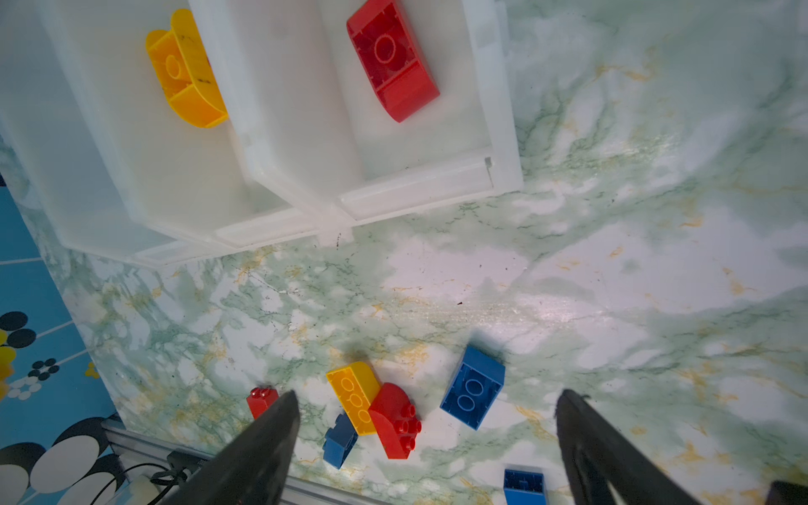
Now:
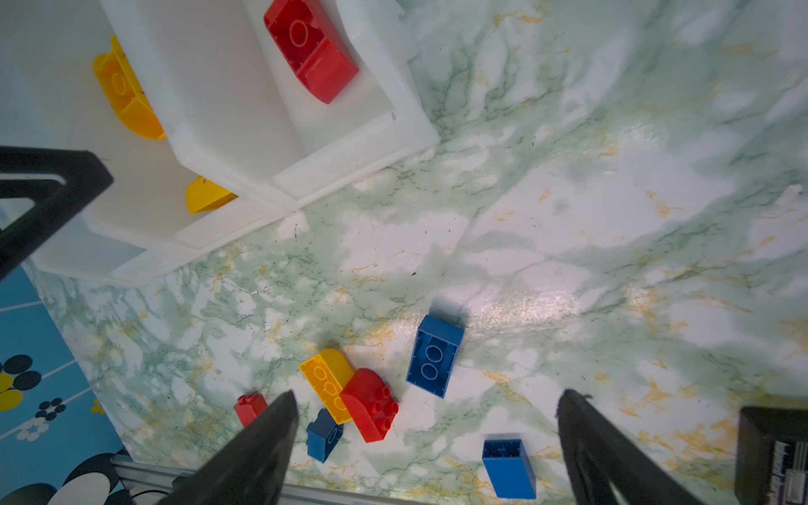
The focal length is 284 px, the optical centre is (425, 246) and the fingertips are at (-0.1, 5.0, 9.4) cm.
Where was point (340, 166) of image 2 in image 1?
[412, 195]
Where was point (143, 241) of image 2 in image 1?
[181, 234]
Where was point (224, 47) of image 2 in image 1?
[302, 52]
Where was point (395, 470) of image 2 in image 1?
[406, 481]
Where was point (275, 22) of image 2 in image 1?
[361, 32]
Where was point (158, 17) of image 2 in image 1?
[247, 21]
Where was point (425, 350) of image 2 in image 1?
[465, 382]
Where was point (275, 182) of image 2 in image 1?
[340, 202]
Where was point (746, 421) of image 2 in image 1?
[775, 493]
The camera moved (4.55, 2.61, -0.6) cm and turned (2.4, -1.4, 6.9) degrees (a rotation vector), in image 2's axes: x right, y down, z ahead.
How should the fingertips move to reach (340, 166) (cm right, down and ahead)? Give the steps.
In image 1: (412, 195)
Lens distortion: small
Corrected for the turn = (412, 195) rotated by (-2.4, 1.4, -6.9) degrees = (414, 209)
Disparity in x = 414 − 340 = 74 px
Pixels from centre = 414 − 425 = -11 px
Depth = (focal length × move right − pixels from centre × move ahead) ÷ disparity = (284 × 4.55 − (-11) × (-0.6)) ÷ 74 = (1292.2 − 6.6) ÷ 74 = 1285.6 ÷ 74 = 17.4 cm
Right of the camera ≈ -5.2 cm
Down from the camera ≈ -4.6 cm
Offset = (right, down, depth) − fingertips = (-5.2, -4.6, 17.4) − (-0.1, 5.0, 9.4) = (-5.1, -9.6, 8.0) cm
Would the fingertips close on that exact spot? no
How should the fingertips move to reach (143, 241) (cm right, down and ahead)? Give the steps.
In image 1: (181, 234)
Lens distortion: small
Corrected for the turn = (181, 234) rotated by (-2.4, 1.4, -6.9) degrees = (194, 274)
Disparity in x = 194 − 143 = 51 px
Pixels from centre = 194 − 425 = -231 px
Depth = (focal length × move right − pixels from centre × move ahead) ÷ disparity = (284 × 4.55 − (-231) × (-0.6)) ÷ 51 = (1292.2 − 138.6) ÷ 51 = 1153.6 ÷ 51 = 22.6 cm
Right of the camera ≈ -22.7 cm
Down from the camera ≈ -0.3 cm
Offset = (right, down, depth) − fingertips = (-22.7, -0.3, 22.6) − (-0.1, 5.0, 9.4) = (-22.6, -5.3, 13.2) cm
Would the fingertips close on that exact spot? no
